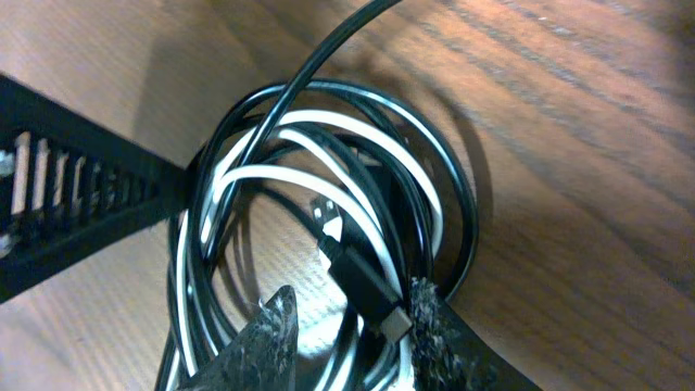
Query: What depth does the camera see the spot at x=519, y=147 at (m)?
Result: The spot at x=519, y=147 sits about 0.107 m away.
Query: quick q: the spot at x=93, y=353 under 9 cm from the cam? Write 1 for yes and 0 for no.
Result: 0
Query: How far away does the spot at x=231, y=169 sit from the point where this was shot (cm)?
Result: 12.7 cm or so.
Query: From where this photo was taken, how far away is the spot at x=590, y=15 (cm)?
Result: I'd say 10.2 cm.
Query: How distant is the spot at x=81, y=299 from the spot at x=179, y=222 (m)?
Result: It comes to 0.094 m.
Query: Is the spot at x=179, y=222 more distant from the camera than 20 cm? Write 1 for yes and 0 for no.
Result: 0
